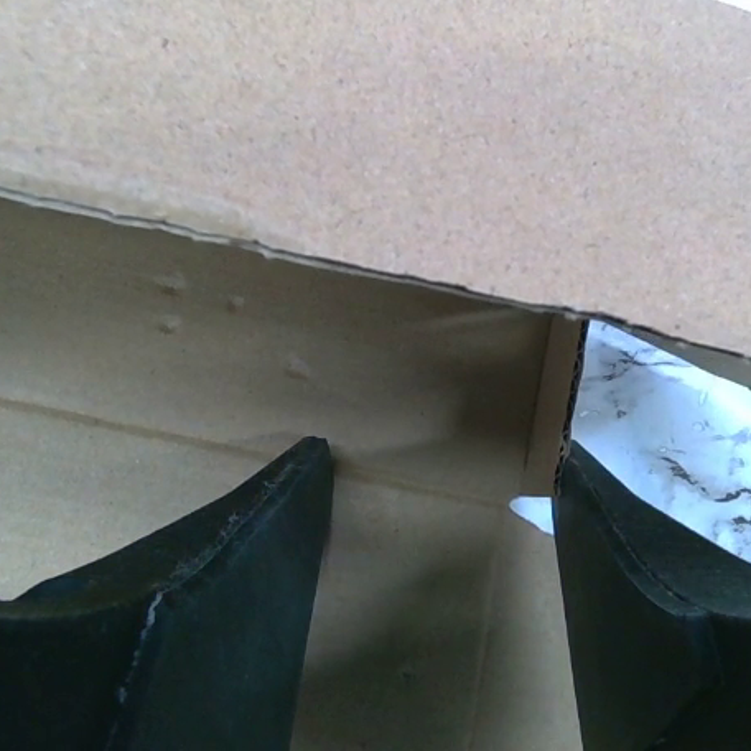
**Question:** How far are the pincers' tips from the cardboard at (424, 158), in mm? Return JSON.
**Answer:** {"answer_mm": 88}

